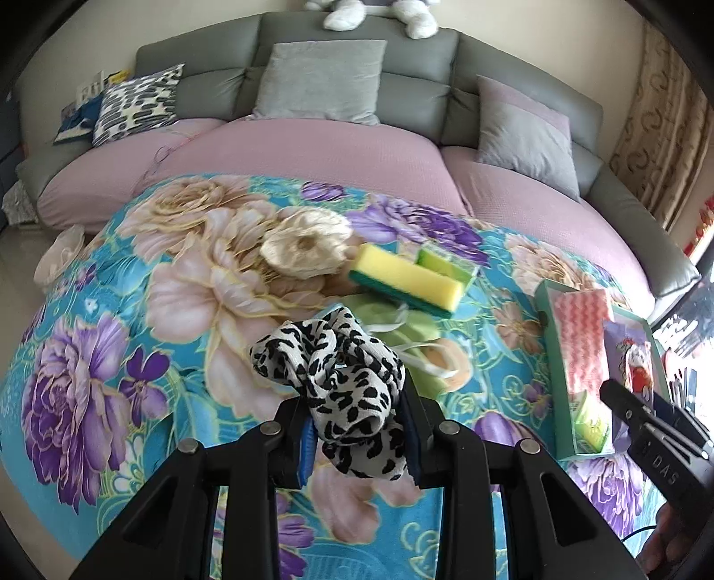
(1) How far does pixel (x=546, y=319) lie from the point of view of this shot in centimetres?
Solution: Around 27.6 centimetres.
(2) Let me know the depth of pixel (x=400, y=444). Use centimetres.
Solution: Depth: 8.8 centimetres.
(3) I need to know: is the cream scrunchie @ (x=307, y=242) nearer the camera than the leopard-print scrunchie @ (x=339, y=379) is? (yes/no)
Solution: No
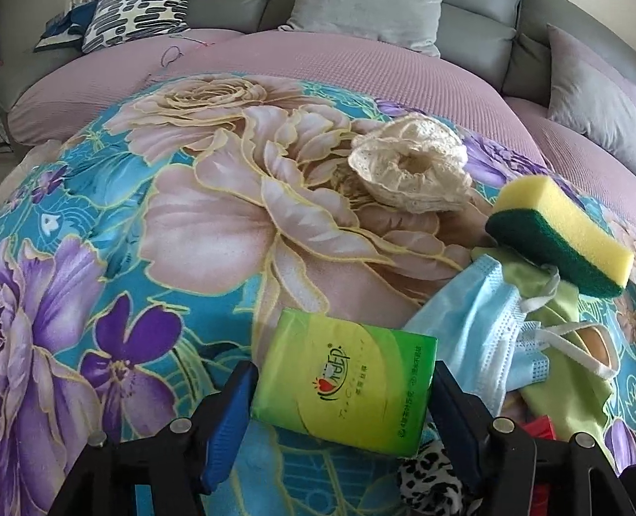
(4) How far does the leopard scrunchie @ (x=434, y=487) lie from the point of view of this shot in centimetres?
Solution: Around 7.4 centimetres.
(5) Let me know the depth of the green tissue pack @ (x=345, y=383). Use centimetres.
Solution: Depth: 9.8 centimetres.
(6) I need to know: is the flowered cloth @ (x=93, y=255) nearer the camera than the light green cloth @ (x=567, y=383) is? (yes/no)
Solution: No
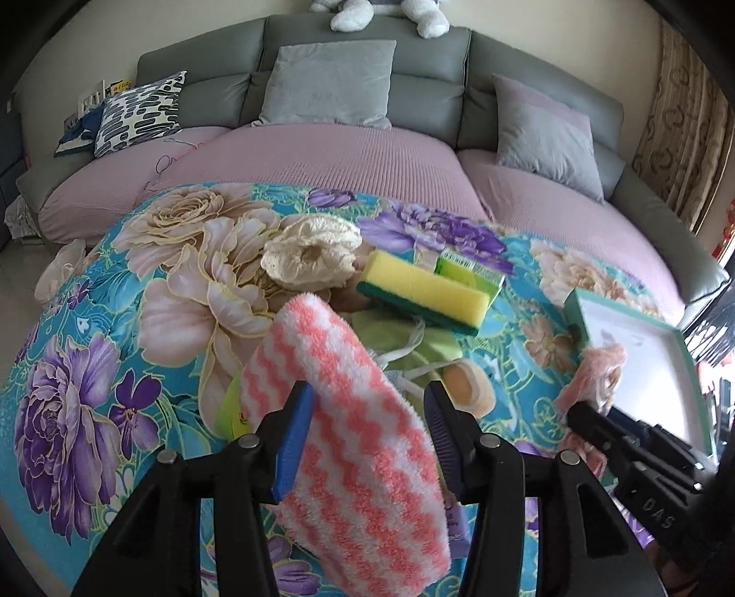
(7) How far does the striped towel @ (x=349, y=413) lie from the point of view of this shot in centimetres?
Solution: Around 12.0 centimetres.
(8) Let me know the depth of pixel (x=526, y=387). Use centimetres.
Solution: Depth: 21.9 centimetres.
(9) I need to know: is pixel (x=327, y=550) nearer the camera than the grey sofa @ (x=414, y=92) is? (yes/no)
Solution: Yes
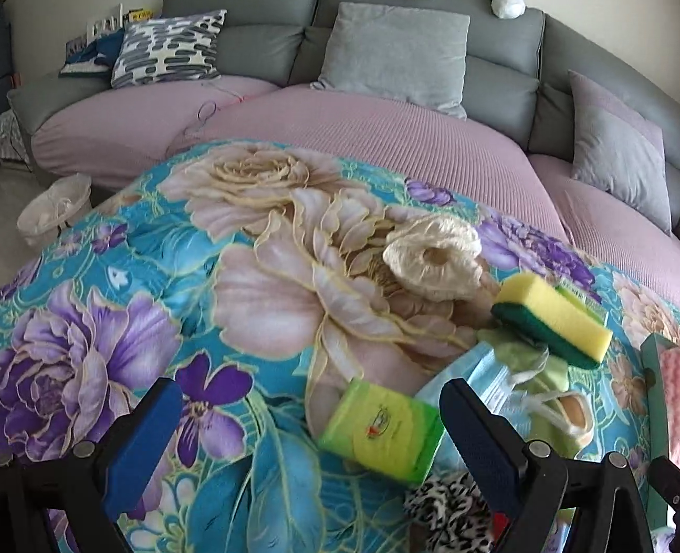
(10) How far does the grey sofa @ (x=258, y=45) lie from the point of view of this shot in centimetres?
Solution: Around 88.2 centimetres.
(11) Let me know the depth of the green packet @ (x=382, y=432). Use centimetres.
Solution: Depth: 15.7 centimetres.
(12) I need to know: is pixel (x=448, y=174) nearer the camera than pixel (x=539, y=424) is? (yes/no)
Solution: No
